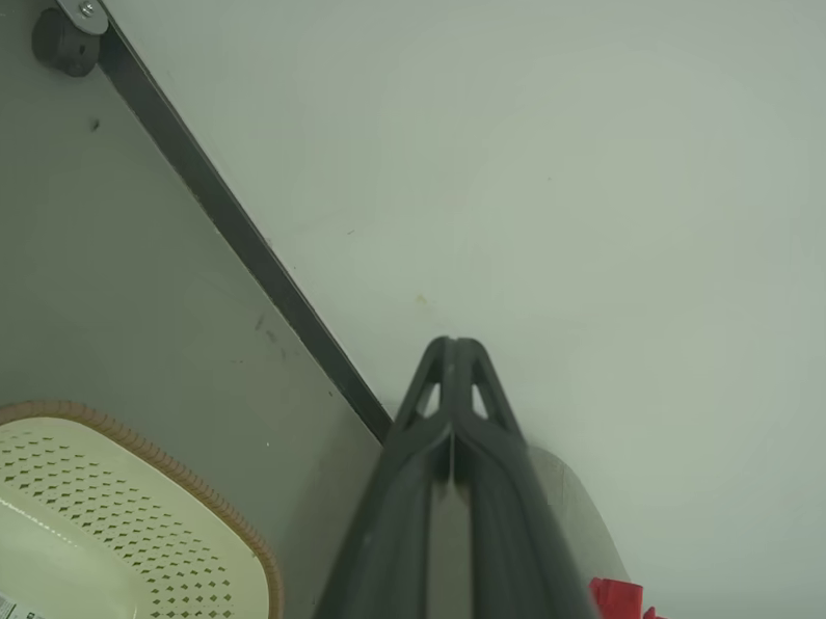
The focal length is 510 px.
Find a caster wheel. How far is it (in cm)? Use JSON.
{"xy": [67, 47], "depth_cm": 47.3}
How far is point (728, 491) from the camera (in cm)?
79.5
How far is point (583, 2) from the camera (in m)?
0.450
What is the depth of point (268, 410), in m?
0.669
